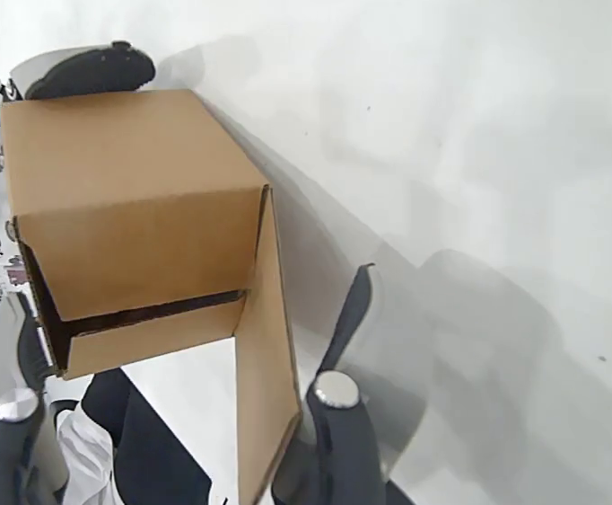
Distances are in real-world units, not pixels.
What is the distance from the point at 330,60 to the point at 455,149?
0.150 feet

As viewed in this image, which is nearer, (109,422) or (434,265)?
(434,265)

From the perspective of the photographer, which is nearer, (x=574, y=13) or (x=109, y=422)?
(x=574, y=13)

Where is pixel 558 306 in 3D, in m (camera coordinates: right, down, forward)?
(0.053, 0.012, 0.104)

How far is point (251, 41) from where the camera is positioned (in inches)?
6.02

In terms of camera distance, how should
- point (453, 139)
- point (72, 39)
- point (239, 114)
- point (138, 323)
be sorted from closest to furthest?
point (453, 139), point (138, 323), point (239, 114), point (72, 39)

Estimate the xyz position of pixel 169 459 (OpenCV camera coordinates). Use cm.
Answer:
(-22.6, 35.0, 66.1)

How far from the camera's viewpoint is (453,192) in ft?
0.38

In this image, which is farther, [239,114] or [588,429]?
[239,114]

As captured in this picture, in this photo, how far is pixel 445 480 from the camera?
0.458 ft

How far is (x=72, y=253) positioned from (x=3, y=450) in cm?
6.5

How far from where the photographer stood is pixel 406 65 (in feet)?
0.38

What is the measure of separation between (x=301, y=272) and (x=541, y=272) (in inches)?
3.20

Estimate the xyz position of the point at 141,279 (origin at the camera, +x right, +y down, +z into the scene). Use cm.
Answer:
(-5.4, 0.8, 13.2)

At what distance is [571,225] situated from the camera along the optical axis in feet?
0.32

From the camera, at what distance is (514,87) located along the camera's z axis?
99mm

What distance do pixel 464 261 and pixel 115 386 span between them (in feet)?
2.56

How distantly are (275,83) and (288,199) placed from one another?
0.04 m

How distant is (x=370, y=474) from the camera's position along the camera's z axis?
72mm

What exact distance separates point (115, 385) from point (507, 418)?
772 mm

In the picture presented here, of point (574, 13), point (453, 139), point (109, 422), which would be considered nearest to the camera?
point (574, 13)

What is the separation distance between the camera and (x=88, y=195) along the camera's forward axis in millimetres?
115

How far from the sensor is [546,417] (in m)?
0.11
